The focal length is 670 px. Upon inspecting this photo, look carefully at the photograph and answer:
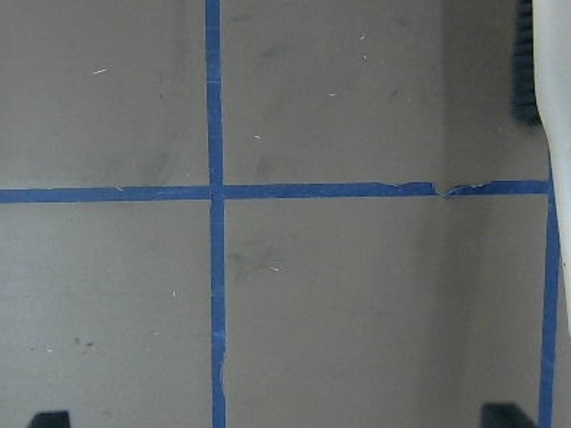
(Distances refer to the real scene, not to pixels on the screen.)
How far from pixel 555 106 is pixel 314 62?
0.503 feet

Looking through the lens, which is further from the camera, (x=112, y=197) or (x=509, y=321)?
(x=509, y=321)

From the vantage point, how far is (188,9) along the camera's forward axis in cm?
44.6

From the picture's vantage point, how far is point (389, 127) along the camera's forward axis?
0.47 m

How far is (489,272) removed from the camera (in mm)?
495

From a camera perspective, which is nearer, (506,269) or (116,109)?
(116,109)

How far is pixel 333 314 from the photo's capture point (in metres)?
0.49

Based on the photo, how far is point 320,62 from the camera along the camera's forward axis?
1.508ft

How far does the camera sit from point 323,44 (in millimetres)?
458

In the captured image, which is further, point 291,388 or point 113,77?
point 291,388

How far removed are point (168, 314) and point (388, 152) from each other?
0.633 feet

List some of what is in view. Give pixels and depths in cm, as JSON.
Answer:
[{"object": "brush", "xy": [565, 78], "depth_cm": 42.2}]

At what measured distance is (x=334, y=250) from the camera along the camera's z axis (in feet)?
1.58

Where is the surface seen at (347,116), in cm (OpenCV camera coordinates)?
(4.3, -6.8, 46.8)

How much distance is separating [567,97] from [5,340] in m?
0.41

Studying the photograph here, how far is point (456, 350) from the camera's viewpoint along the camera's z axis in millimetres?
502

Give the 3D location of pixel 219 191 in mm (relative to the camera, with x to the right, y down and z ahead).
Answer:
(-47, -16, 468)

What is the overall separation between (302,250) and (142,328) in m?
0.13
